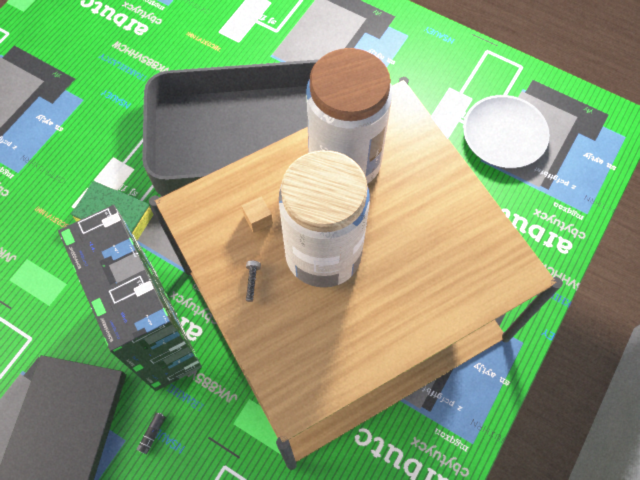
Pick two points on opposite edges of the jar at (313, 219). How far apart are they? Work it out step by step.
Physical size ≈ 7.4 cm
Endpoints: (281, 219), (366, 219)
Size in the image = 366 - 281 = 85 px
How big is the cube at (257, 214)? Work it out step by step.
Physical size ≈ 3.0 cm
Endpoints: (251, 202), (263, 227)
Size in the image = √((263 - 251)² + (227 - 202)²) = 28 px
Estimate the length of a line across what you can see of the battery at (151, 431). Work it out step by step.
Physical size ≈ 5.0 cm
Endpoints: (142, 451), (161, 413)
Size in the image = √((161 - 142)² + (451 - 413)²) = 42 px
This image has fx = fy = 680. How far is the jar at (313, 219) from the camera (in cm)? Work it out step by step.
Distance from the camera = focal length × physical size / size in the image = 680 × 7.4 / 85 = 59.2 cm
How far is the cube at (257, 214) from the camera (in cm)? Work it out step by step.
Distance from the camera = focal length × physical size / size in the image = 680 × 3.0 / 28 = 72.9 cm
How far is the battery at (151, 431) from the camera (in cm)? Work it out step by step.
Distance from the camera = focal length × physical size / size in the image = 680 × 5.0 / 42 = 81.0 cm
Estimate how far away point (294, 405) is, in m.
0.656
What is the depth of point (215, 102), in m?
1.053
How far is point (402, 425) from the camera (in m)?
0.858
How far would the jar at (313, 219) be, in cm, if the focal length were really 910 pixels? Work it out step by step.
Distance from the camera = focal length × physical size / size in the image = 910 × 7.4 / 85 = 79.2 cm
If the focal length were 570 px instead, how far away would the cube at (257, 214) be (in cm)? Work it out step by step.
Distance from the camera = focal length × physical size / size in the image = 570 × 3.0 / 28 = 61.1 cm
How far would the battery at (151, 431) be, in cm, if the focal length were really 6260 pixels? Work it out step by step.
Distance from the camera = focal length × physical size / size in the image = 6260 × 5.0 / 42 = 745.2 cm
